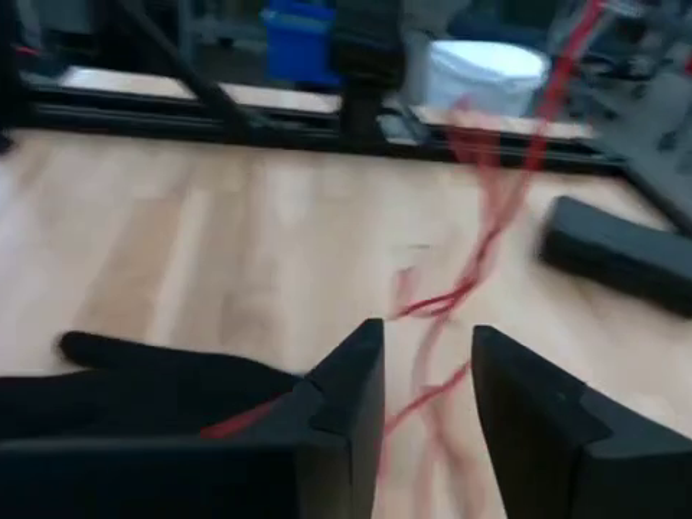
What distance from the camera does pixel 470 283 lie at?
15.38 inches

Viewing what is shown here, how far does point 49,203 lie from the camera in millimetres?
412

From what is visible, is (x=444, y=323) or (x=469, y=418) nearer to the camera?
(x=469, y=418)

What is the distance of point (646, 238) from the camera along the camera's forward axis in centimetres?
41.7

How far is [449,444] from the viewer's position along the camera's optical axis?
0.901 feet

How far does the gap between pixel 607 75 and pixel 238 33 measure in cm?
260.9

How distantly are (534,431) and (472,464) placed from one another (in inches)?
8.74

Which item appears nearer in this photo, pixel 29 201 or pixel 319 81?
pixel 29 201

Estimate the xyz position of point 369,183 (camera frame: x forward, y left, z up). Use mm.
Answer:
(505, -27, 82)

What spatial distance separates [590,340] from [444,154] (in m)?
0.294

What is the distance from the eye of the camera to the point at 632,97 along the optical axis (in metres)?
3.399

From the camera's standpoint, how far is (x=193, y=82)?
49.0cm

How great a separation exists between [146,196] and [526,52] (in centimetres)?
169.0

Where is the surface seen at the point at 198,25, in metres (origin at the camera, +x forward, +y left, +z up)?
(2.275, 0.694, 1.112)

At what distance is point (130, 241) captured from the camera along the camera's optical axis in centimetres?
38.7

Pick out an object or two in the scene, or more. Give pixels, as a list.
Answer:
- red cord [434, 392]

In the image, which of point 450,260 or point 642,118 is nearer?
point 450,260

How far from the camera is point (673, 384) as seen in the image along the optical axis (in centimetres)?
33.0
